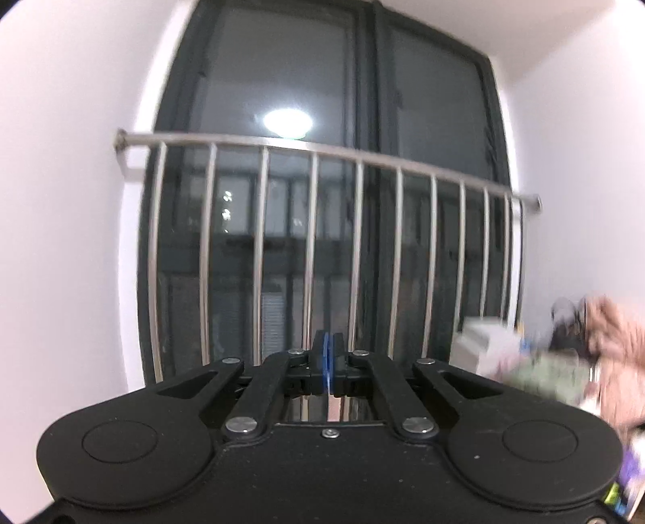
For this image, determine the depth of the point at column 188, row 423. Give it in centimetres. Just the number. 5.3
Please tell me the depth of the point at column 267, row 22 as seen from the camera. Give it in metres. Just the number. 0.777
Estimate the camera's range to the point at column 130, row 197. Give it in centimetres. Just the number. 63.6
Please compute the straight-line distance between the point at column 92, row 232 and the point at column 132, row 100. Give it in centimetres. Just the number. 35.0
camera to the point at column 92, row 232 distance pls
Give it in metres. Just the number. 0.460
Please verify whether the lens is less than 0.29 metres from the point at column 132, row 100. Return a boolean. False
